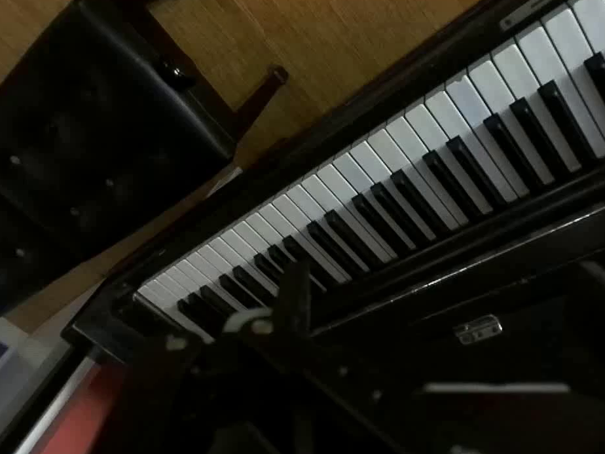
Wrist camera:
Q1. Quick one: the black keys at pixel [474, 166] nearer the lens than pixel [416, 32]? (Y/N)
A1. Y

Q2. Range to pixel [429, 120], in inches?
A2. Approx. 17.9 in

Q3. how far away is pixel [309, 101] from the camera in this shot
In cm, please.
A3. Approx. 125.0 cm

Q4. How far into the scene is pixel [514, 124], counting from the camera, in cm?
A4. Approx. 43.7 cm

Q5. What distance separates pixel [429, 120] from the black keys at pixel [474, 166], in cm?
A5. Approx. 6.6 cm

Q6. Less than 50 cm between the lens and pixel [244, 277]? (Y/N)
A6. N

